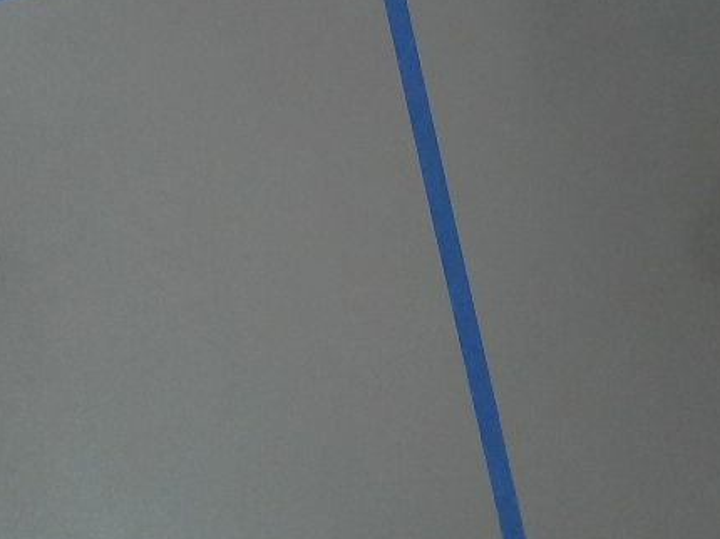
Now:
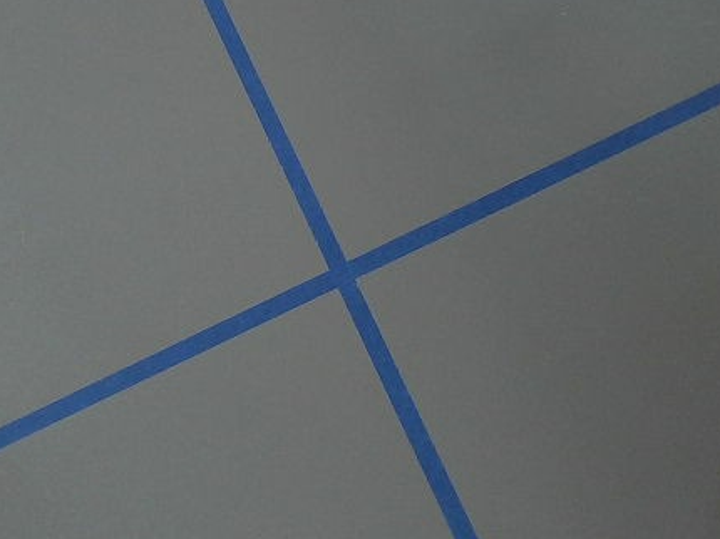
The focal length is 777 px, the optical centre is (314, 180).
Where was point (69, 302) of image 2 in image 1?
out of view
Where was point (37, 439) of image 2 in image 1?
[0, 8]
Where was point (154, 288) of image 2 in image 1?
out of view
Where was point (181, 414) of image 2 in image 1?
[164, 13]
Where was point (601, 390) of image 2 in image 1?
[619, 81]
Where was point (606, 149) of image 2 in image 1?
out of view
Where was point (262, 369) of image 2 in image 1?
out of view
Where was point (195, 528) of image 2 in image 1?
[157, 132]
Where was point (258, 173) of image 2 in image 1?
out of view
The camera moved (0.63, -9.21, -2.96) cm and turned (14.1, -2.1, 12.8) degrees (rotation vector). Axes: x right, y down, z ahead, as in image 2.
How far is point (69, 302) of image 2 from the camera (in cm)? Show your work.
Match in image 1: out of view, so can't triangulate
Depth by eye ≈ 41.9 cm
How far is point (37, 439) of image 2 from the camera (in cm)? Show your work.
Match in image 1: (0, 8)
Lens distortion: small
With the camera's turn undone = (0, 8) rotated by (-14.1, 2.1, -12.8) degrees = (28, 270)
Disparity in y = 270 − 439 = -169 px
Pixels from centre = 270 − 180 = 90 px
Depth = (focal length × move down − pixels from centre × move ahead) / disparity = (777 × (-9.21) − 90 × (-2.96)) / (-169) = (-7156.17 − (-266.4)) / (-169) = -6889.77 / (-169) = 40.8 cm
